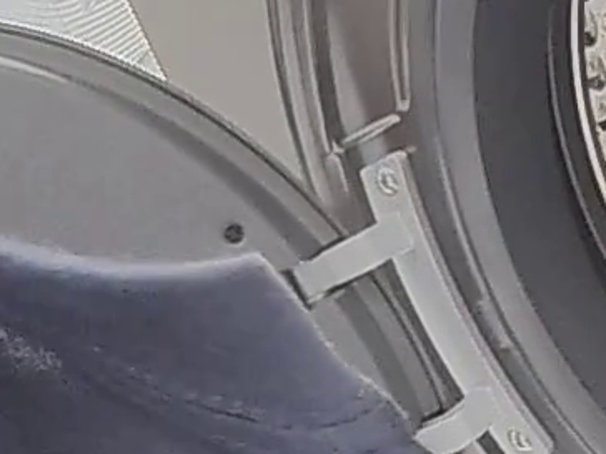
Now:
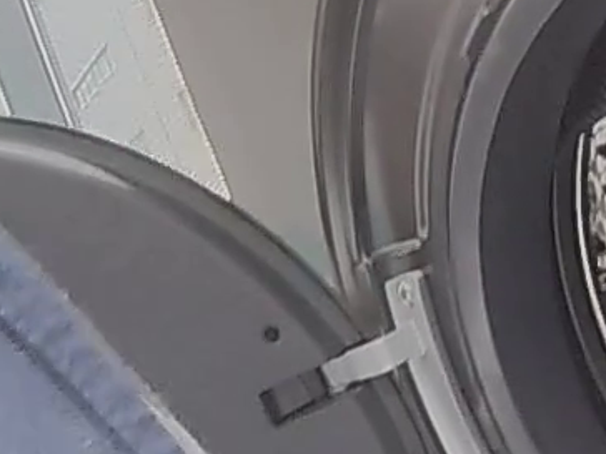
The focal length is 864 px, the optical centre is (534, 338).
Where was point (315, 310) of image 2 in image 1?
[282, 205]
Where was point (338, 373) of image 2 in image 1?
[314, 277]
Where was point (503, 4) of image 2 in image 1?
out of view
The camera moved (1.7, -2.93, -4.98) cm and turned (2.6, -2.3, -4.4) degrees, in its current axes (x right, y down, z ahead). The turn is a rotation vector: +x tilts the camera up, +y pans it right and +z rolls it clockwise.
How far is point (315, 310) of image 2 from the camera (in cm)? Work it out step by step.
Match in image 1: (282, 205)
Lens distortion: too large to triangulate
Estimated depth ≈ 35.3 cm
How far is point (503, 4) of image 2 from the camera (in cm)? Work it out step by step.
Match in image 1: out of view, so can't triangulate
Estimated depth ≈ 26.4 cm
